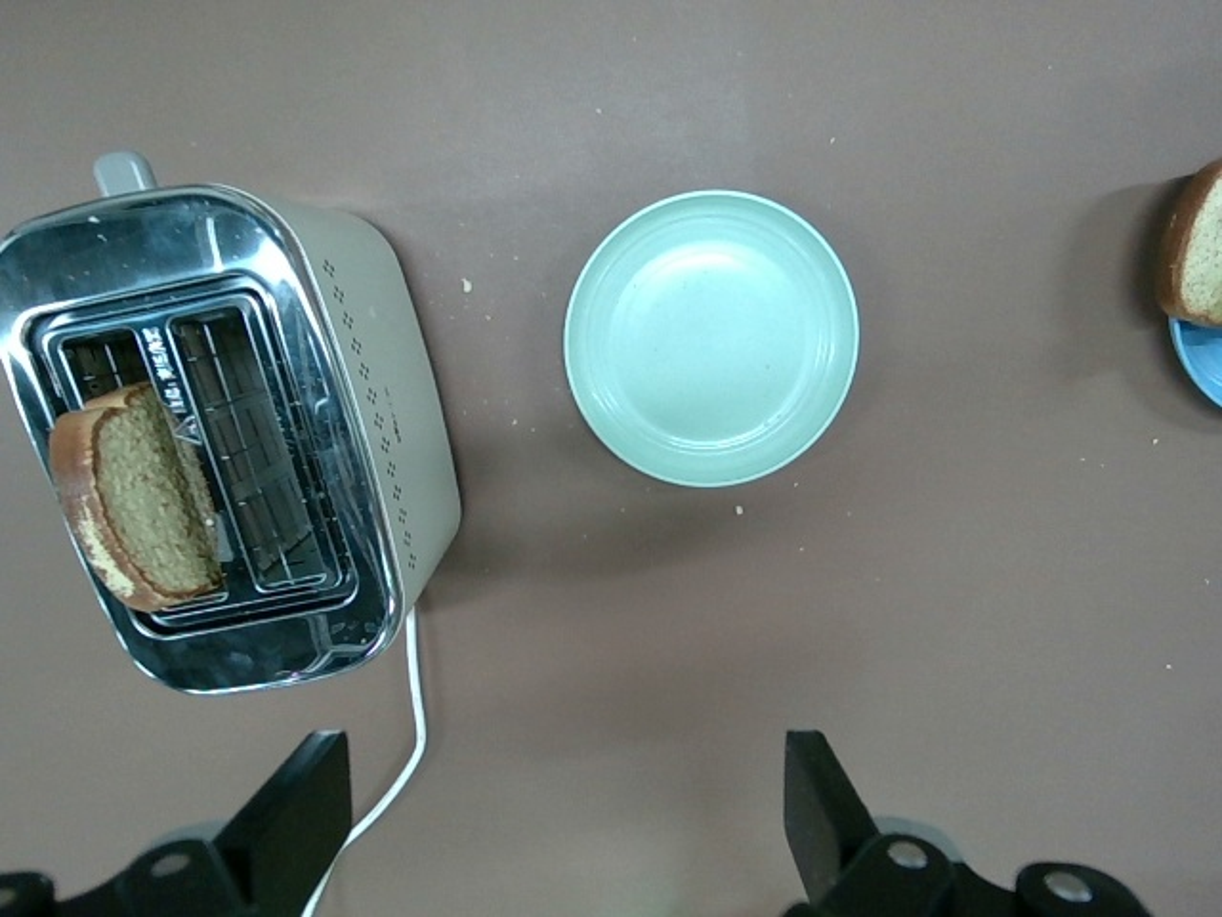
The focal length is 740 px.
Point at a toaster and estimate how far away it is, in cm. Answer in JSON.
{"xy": [264, 314], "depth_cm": 33.7}
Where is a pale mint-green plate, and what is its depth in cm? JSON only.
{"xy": [711, 329], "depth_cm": 51.6}
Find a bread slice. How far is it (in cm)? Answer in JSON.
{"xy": [134, 488], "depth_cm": 33.7}
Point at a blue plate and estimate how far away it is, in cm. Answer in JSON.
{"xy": [1186, 333], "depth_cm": 50.6}
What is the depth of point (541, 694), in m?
0.594
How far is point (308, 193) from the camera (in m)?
0.495
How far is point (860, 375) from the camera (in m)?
0.532
